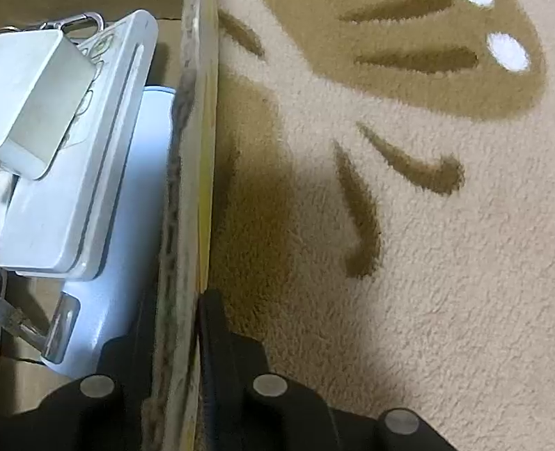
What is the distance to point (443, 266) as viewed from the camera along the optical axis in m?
0.168

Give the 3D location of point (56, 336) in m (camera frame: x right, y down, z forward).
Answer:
(-0.072, 0.039, 0.127)

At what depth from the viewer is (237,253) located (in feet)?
0.536

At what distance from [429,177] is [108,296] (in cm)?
13.7

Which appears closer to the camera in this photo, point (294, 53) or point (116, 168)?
point (116, 168)

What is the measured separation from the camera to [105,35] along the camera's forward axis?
0.150 metres

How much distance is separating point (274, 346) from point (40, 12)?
195mm

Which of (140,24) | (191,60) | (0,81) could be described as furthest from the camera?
(140,24)

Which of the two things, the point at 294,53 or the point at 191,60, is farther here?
the point at 294,53

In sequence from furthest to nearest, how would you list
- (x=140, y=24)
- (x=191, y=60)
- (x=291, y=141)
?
(x=291, y=141)
(x=140, y=24)
(x=191, y=60)

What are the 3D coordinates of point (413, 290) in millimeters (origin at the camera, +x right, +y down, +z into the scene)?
(55, 26, 164)

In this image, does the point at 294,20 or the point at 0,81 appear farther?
the point at 294,20

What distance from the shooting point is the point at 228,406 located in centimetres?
7.6

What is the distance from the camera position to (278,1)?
0.666 ft

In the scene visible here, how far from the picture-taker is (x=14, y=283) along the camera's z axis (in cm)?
15.1

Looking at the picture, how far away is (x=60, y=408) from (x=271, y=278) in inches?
4.06

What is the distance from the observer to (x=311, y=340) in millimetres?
156

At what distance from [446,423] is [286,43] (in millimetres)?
182

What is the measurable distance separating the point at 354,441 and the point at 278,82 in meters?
0.155

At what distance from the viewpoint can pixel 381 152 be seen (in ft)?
0.592

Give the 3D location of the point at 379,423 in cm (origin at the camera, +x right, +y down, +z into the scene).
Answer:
(2.1, 3.7, 7.5)

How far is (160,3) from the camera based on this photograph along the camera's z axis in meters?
0.181

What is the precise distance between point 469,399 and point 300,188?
0.113 metres
